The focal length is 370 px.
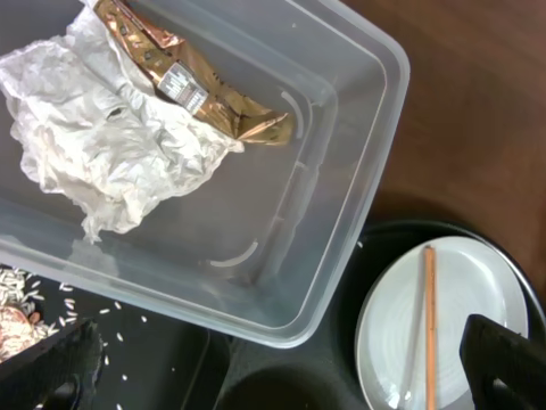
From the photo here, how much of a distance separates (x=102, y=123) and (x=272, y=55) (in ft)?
0.45

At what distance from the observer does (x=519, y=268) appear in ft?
1.14

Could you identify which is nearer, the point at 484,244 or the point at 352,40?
the point at 352,40

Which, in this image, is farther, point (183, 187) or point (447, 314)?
point (447, 314)

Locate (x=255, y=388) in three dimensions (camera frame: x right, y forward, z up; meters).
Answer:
(-0.014, 0.295, -0.147)

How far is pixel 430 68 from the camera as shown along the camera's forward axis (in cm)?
34.8

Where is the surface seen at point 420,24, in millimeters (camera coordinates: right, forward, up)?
(140, 344, 171)

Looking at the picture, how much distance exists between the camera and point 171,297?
18.5 centimetres

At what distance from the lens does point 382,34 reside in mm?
212

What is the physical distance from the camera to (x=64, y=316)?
0.831 feet

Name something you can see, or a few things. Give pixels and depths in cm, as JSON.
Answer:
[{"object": "gold-brown wrapper", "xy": [188, 84], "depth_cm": 24.9}, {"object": "white tissue", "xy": [115, 136], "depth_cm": 23.1}]

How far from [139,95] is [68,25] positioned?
7.2cm

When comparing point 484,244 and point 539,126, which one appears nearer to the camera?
point 484,244

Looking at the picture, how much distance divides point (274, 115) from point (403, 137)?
0.466 feet

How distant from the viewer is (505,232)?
0.38 meters

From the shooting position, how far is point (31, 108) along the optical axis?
206 millimetres

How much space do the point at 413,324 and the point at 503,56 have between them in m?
0.29

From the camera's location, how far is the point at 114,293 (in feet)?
0.56
